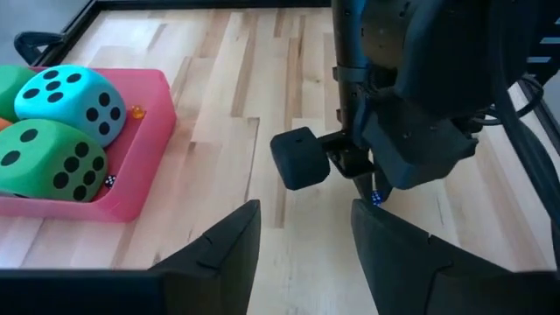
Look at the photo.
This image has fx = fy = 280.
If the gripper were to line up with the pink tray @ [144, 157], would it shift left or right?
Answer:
left
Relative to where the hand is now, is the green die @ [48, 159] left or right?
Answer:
left
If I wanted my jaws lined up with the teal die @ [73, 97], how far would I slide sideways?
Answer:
24.3 cm left
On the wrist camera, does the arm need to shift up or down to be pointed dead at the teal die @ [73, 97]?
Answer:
up
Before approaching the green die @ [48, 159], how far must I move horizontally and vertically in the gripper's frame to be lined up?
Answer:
23.4 cm left, 3.5 cm down
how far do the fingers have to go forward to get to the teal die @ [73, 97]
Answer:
21.8 cm
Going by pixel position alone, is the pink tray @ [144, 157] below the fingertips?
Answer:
no
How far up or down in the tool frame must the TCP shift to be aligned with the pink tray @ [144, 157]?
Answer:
5.0 cm down
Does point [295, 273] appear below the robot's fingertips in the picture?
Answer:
yes
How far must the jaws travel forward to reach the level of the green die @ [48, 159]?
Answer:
15.4 cm
